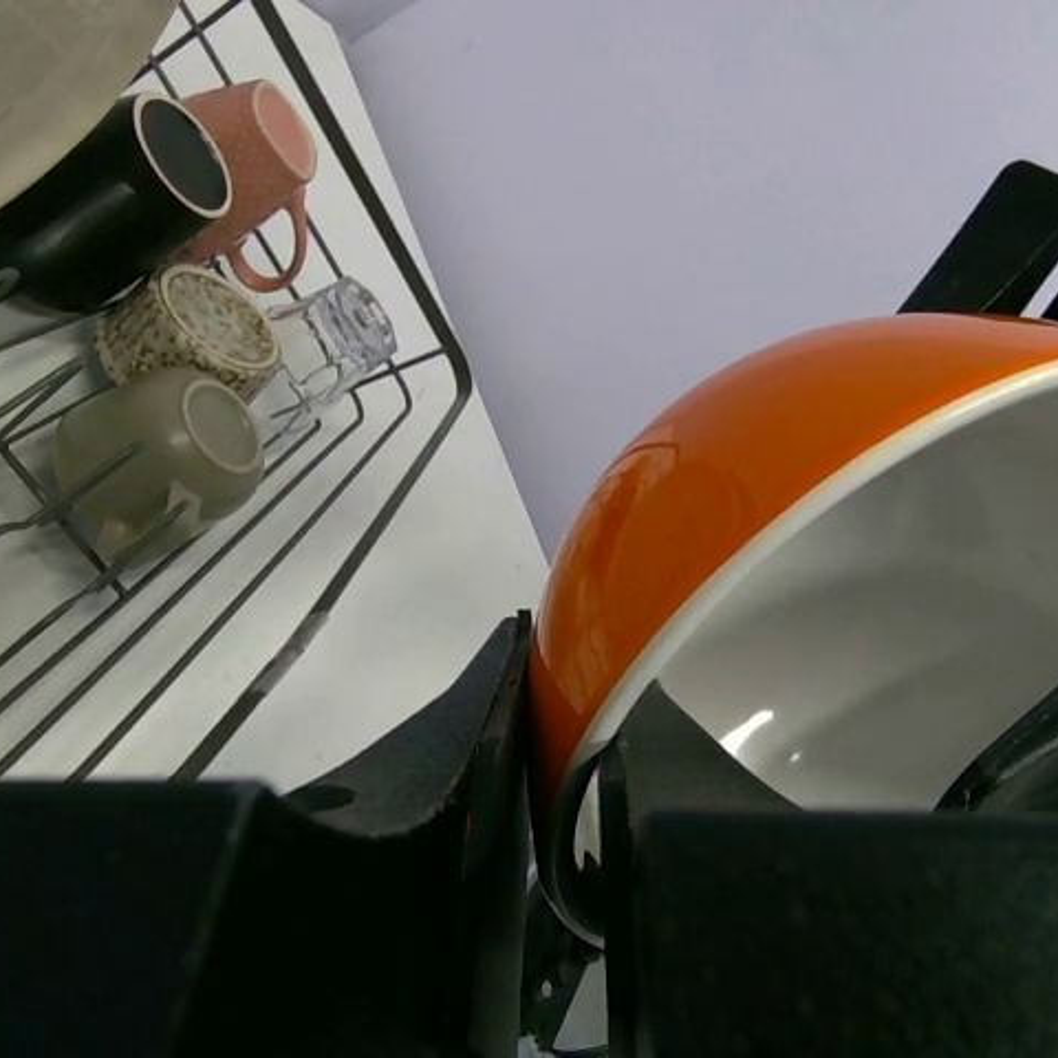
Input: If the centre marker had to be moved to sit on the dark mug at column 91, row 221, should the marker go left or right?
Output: left
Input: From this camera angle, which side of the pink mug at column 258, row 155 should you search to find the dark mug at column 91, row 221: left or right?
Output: left
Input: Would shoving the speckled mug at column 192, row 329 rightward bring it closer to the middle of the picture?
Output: yes
